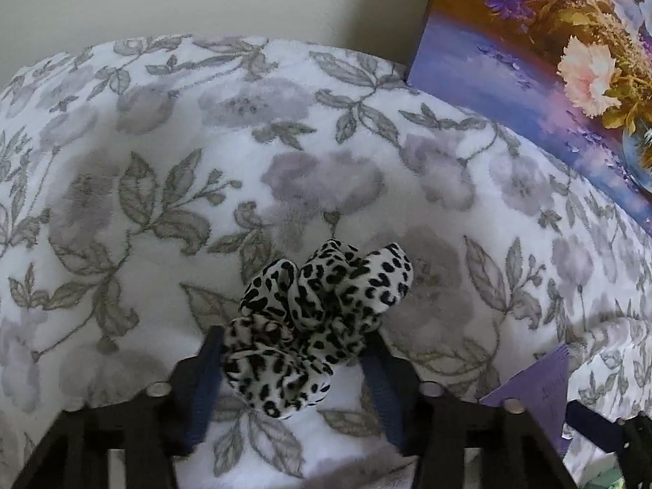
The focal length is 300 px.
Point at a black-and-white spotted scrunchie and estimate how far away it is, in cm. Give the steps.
Location: (304, 320)
Opposite edges: (260, 273), (359, 353)
Size in the image = sqrt((359 - 260)^2 + (353 - 273)^2) = 127 px
True size: about 5.2 cm
Distance from the camera = focal length * true size / size in the image = 300 * 5.2 / 127 = 12.3 cm
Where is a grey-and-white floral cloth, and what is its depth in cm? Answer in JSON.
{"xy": [108, 214], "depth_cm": 15.3}
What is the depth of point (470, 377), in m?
0.133
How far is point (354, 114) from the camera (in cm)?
18.3
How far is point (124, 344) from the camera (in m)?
0.131
